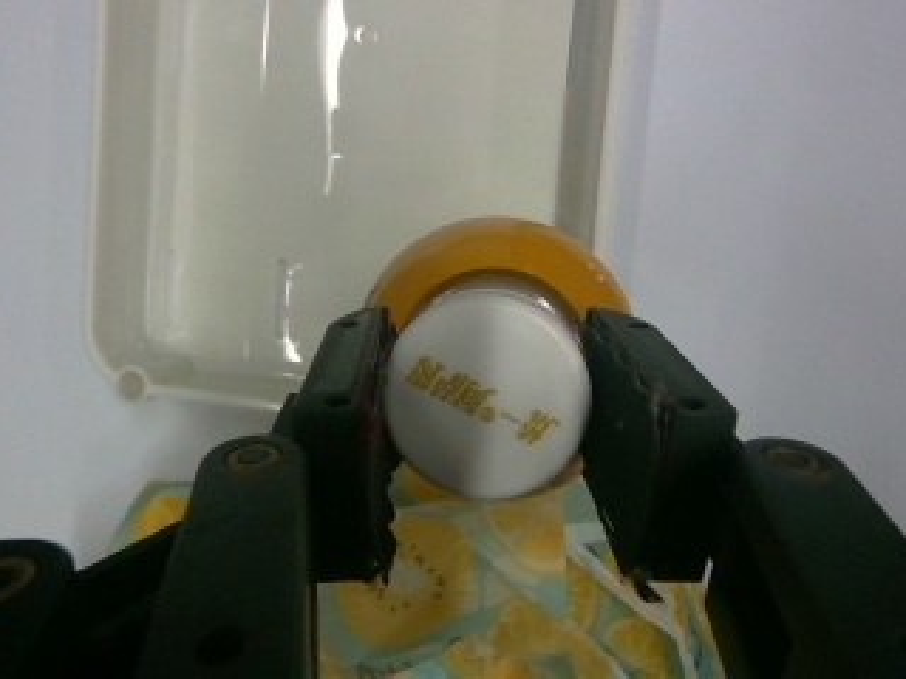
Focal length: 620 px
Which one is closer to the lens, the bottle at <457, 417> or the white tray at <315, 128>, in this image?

bottle

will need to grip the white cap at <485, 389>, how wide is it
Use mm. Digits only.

30

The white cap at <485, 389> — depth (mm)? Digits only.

91

